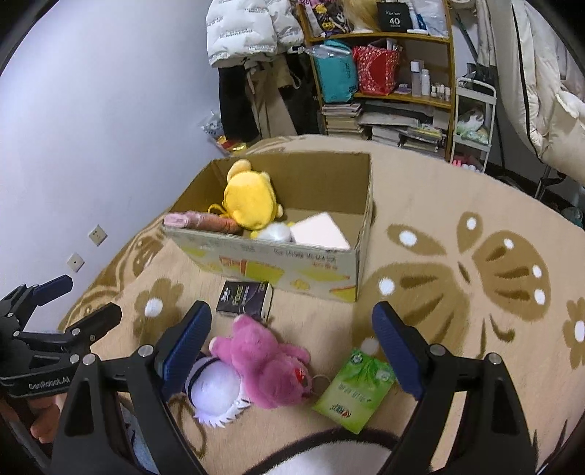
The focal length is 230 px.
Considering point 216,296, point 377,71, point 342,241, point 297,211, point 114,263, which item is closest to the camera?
point 342,241

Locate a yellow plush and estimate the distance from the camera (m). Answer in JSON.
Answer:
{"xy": [251, 201], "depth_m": 0.307}

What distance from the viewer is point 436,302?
22.1 cm

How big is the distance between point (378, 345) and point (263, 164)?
0.906 ft

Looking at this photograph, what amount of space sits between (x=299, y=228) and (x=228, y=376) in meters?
0.182

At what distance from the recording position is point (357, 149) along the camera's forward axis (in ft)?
1.613

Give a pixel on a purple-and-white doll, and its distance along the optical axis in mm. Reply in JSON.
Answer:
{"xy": [216, 391], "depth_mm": 178}

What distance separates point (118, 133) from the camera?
77.8 centimetres

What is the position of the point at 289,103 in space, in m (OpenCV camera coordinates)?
(-0.012, -0.752, 1.058)

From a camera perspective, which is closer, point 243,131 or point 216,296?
point 216,296

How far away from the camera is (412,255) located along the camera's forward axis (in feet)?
0.885

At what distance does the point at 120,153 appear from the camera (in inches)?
32.88

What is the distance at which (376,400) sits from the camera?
6.07 inches

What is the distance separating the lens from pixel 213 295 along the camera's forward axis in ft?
0.988

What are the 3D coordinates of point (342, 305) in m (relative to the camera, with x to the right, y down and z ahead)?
(0.059, 0.074, 0.254)

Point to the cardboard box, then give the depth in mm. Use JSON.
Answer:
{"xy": [271, 256], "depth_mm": 213}

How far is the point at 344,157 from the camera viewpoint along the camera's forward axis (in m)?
0.254

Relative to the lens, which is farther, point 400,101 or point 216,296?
point 400,101

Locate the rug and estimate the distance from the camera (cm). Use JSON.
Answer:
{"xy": [439, 227], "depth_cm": 28.7}

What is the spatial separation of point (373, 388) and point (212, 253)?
227mm

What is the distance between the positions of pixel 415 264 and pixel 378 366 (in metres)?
0.145

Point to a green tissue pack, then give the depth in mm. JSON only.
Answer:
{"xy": [357, 387], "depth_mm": 167}
